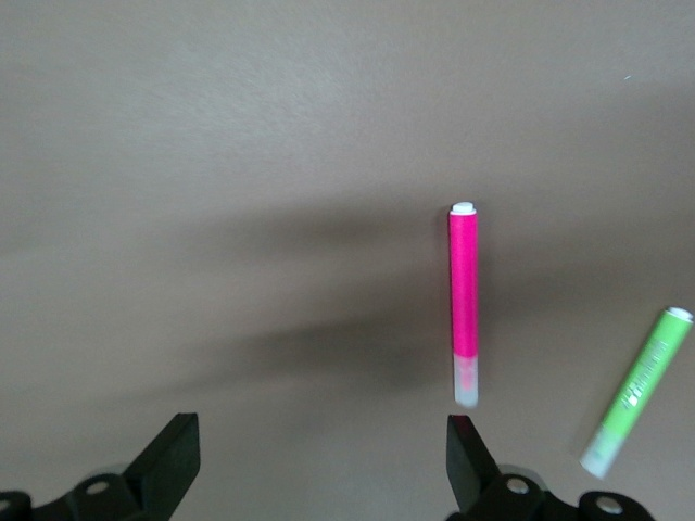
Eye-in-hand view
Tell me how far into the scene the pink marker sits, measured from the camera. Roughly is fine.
Maybe 26 cm.
